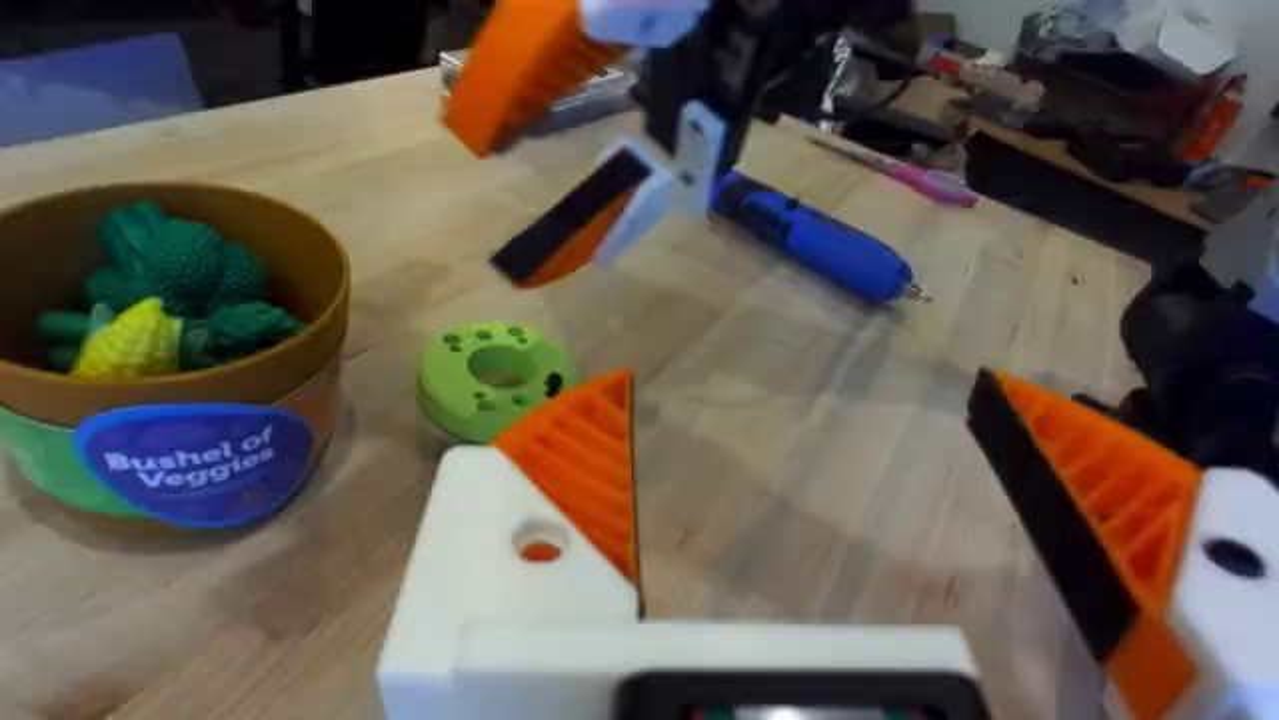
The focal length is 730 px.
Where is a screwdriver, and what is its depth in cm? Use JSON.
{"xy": [820, 239], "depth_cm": 59.8}
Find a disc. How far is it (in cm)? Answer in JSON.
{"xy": [490, 381], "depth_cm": 41.4}
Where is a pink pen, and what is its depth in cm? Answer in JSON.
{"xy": [900, 169], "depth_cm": 86.7}
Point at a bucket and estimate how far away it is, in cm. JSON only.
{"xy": [202, 471], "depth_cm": 26.7}
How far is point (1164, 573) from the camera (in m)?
0.11
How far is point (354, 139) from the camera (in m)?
0.62
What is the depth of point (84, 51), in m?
1.28
